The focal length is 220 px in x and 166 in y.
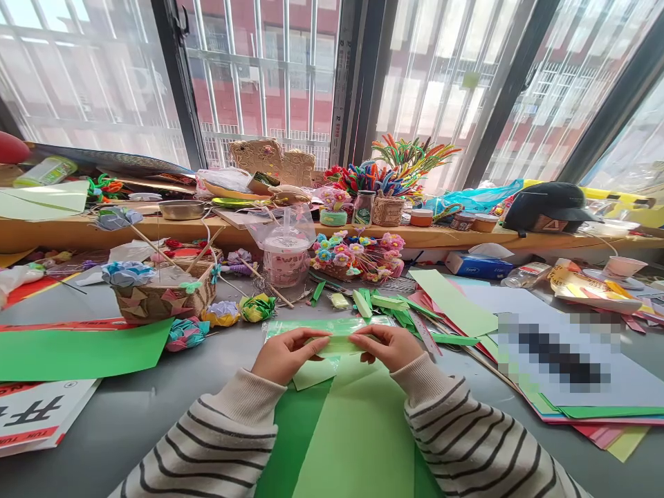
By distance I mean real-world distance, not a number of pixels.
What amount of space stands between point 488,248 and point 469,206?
0.190 m

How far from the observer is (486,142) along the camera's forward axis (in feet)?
3.452

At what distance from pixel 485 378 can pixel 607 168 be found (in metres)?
1.573

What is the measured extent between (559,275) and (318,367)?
0.750 metres

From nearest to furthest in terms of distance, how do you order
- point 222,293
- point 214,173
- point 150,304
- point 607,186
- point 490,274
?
point 150,304 → point 222,293 → point 490,274 → point 214,173 → point 607,186

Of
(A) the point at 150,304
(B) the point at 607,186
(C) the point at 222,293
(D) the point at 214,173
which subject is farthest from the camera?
(B) the point at 607,186

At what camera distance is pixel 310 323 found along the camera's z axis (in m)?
0.391

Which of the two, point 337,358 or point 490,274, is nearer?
point 337,358

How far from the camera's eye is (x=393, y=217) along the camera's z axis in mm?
592

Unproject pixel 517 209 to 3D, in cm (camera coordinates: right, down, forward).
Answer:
(57.9, -16.4, 65.3)

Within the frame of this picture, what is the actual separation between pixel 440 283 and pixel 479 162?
106.9 cm

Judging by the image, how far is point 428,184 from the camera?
1.093 meters

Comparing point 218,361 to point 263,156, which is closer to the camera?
point 218,361

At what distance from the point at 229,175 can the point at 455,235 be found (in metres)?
0.755

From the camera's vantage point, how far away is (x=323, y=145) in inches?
41.17

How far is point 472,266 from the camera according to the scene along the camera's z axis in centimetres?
60.1

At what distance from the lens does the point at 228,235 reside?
580 millimetres

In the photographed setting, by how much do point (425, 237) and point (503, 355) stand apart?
0.370 m

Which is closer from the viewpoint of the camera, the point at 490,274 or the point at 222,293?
the point at 222,293

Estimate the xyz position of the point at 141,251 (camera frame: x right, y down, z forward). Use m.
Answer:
(-0.407, 0.006, 0.489)

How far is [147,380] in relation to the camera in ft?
0.909

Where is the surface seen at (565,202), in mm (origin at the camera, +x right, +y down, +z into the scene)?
(687, -184, 611)

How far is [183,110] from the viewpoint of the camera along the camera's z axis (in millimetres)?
877
